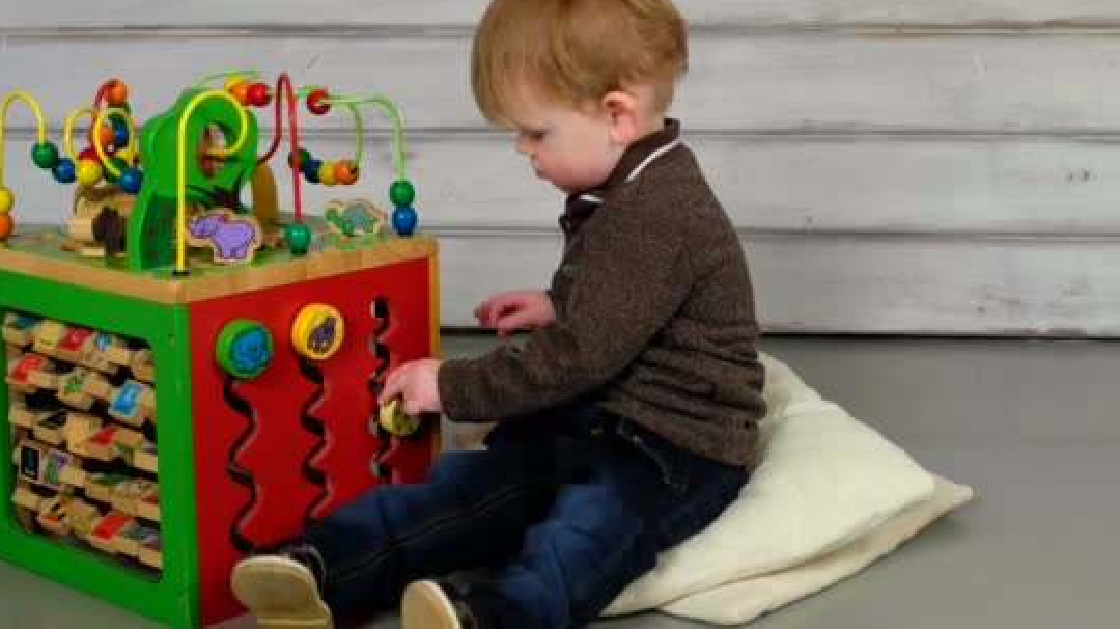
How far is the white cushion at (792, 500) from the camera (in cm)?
149.9
